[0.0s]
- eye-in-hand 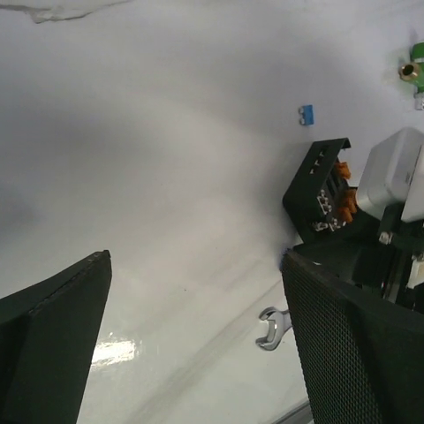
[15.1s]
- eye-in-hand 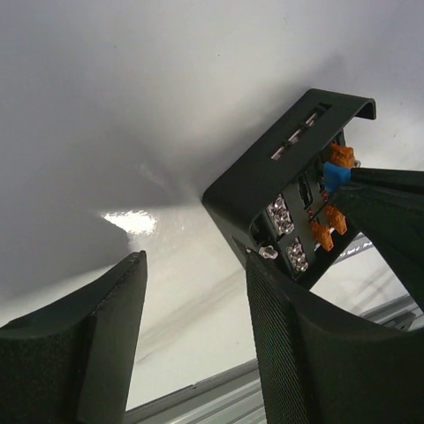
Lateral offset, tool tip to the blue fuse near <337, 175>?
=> Around 73mm to the right.
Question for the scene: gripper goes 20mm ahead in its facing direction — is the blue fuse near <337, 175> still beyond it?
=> Yes.
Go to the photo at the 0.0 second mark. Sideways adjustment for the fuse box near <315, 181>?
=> I'd say 111mm to the right.
